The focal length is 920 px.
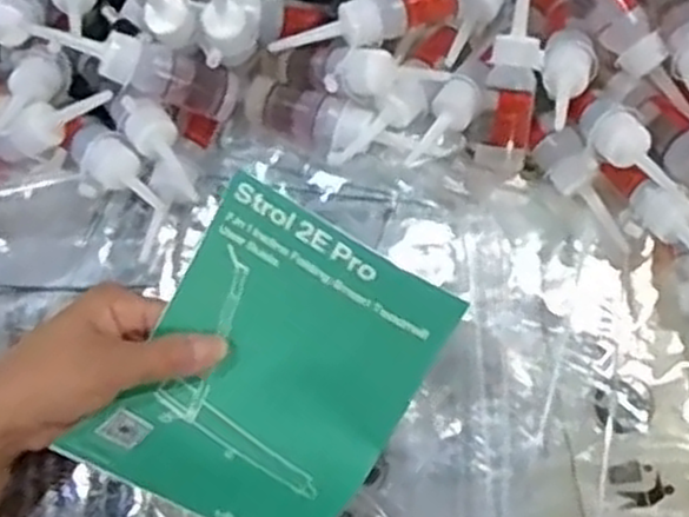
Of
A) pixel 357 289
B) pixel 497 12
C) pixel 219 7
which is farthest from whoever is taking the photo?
pixel 497 12

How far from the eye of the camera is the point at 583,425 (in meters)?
0.47

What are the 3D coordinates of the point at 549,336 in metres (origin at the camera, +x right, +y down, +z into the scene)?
(0.107, 0.041, 0.479)

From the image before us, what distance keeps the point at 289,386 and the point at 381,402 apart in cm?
4.5

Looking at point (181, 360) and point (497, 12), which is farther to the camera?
point (497, 12)

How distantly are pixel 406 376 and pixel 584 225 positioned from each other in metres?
0.14

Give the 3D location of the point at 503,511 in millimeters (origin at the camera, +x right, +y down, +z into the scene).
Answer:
(80, 128, 461)

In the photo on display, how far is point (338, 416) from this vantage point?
436mm

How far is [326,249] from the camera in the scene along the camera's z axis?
423 mm

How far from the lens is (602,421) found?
47.0 centimetres

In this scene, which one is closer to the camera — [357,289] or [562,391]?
[357,289]

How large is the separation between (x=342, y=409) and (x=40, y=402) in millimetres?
142

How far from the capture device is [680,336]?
0.48 metres

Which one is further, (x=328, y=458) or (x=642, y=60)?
(x=642, y=60)

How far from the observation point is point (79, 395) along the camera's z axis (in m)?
0.44

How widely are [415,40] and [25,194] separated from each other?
0.751 feet

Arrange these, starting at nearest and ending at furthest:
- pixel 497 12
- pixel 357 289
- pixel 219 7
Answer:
pixel 357 289, pixel 219 7, pixel 497 12

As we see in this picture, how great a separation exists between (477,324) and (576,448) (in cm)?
8.0

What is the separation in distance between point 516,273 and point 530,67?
0.11 m

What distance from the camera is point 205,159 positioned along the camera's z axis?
1.672 ft

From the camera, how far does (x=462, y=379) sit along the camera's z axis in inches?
18.49

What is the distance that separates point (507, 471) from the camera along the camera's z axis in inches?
18.03

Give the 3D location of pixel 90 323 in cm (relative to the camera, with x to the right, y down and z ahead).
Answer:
(-12.1, 3.1, 44.0)
